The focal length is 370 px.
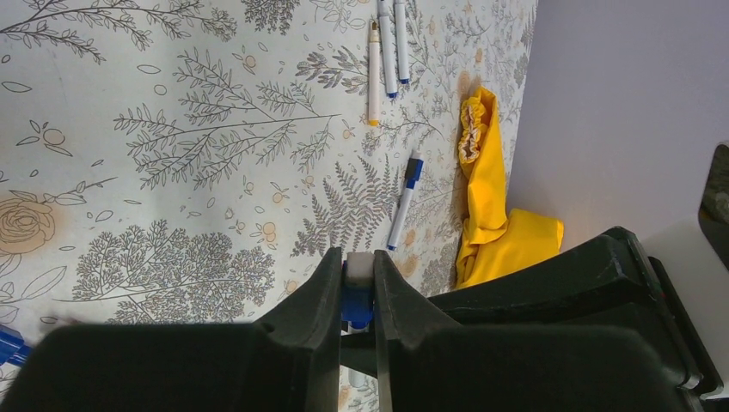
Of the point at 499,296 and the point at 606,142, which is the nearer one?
the point at 499,296

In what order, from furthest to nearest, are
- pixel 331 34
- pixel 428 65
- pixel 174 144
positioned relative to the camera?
pixel 428 65 → pixel 331 34 → pixel 174 144

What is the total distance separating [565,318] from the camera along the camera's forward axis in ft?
0.447

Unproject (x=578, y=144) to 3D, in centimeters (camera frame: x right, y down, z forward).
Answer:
(38.5, -11.9, 66.3)

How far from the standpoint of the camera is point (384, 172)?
1.248ft

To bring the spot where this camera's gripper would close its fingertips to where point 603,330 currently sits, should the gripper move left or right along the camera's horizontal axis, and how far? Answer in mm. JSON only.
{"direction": "right", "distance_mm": 24}

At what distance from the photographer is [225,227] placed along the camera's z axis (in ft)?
0.823

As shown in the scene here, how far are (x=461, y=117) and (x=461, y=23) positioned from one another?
0.112m

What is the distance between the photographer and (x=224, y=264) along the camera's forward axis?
0.256 metres

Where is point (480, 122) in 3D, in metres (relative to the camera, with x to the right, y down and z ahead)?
(0.152, -0.117, 0.491)

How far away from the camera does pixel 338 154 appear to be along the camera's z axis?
1.056 feet

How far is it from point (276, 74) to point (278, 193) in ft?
0.281

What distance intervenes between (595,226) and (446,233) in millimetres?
330

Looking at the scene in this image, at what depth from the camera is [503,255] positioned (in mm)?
572

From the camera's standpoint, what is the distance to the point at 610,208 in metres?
0.644

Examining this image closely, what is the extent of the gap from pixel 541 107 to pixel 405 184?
43.4cm

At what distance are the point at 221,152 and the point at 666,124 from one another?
2.213 ft

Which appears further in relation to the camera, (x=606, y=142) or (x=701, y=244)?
(x=606, y=142)

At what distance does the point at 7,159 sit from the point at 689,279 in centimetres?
27.6

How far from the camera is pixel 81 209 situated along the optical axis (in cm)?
18.5

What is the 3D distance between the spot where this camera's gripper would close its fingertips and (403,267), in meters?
0.310

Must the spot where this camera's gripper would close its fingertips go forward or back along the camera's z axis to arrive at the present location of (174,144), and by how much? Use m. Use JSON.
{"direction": "forward", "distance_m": 0.065}

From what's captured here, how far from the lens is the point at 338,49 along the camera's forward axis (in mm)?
298

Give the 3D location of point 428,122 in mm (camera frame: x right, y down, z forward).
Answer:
(72, -102, 430)

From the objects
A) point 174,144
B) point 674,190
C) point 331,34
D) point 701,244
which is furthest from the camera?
point 674,190

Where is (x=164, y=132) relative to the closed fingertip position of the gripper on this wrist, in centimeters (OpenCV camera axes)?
(-11.2, -6.3, 5.9)

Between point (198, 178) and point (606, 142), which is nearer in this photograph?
point (198, 178)
